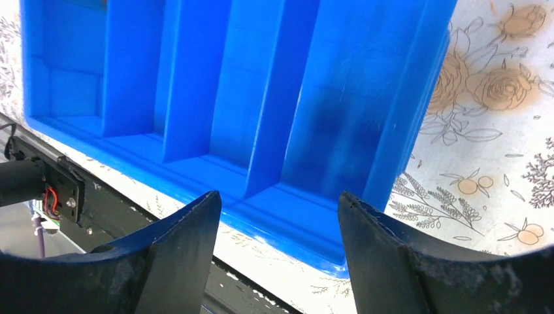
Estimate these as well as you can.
From the viewpoint of this photo, the spot at pixel (400, 163) is 0.137 meters away.
Between the spot at pixel (72, 123) and the spot at pixel (443, 180), the more distant from the lens is the spot at pixel (72, 123).
The spot at pixel (316, 172) has a depth from the camera of 0.237 meters.
The distance from the camera to the spot at pixel (334, 216) is 0.212 meters.
For the spot at pixel (85, 246) versus the spot at pixel (96, 50), closer to the camera is the spot at pixel (96, 50).
Between the spot at pixel (85, 246) and the spot at pixel (334, 216), the distance is 0.408 meters.
